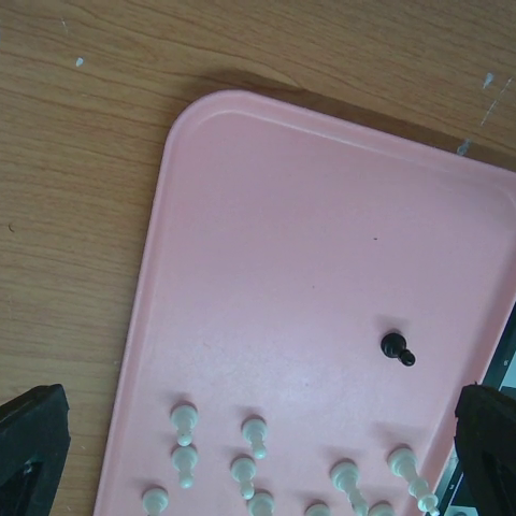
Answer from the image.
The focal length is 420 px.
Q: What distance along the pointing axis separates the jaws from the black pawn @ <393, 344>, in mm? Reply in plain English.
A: 140 mm ahead.
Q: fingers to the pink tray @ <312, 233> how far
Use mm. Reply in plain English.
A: Approximately 150 mm.
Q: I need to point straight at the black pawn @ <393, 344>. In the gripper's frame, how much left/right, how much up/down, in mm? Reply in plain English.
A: Move 81 mm right and 83 mm down.
